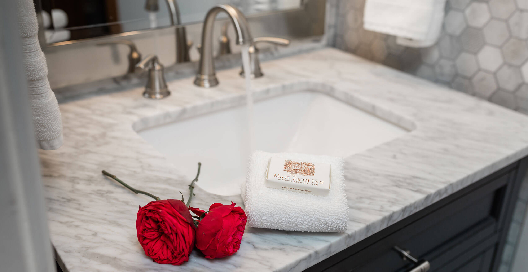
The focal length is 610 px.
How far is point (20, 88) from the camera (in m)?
0.473
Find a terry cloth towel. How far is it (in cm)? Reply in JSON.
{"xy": [294, 202], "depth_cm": 72.5}
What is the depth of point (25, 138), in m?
0.476
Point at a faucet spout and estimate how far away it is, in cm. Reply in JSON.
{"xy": [207, 42], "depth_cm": 103.8}
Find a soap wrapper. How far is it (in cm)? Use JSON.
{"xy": [299, 176], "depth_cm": 74.1}
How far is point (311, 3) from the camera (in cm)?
120.5
